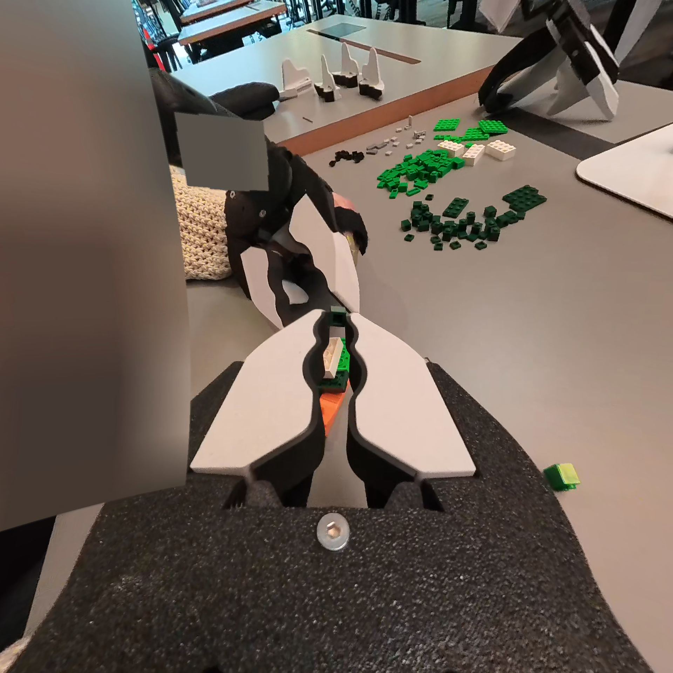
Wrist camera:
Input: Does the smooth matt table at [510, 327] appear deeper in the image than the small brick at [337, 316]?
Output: yep
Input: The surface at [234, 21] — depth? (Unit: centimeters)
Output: About 189.5cm from the camera.
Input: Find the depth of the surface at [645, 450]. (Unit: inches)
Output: It's about 6.2in away.
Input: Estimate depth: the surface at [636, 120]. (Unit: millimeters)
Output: Its depth is about 344mm.
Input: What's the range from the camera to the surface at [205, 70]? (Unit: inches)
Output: Estimated at 40.1in.
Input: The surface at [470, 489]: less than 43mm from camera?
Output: nope
